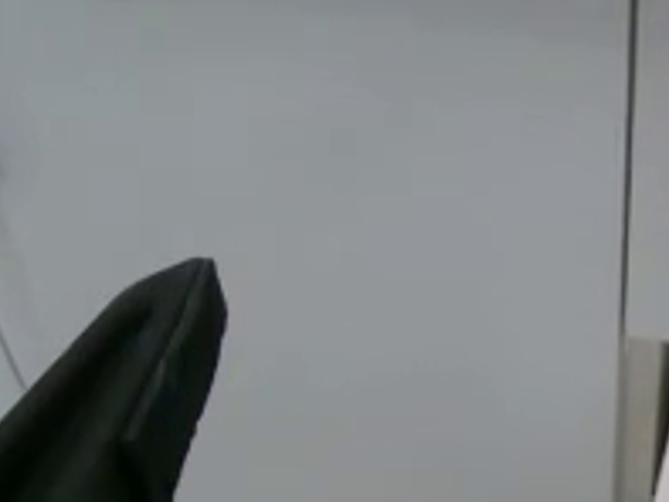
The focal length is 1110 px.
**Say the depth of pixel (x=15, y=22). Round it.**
0.58 m

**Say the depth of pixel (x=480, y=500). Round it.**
0.66 m

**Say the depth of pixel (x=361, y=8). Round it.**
0.50 m

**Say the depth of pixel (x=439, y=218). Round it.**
0.55 m

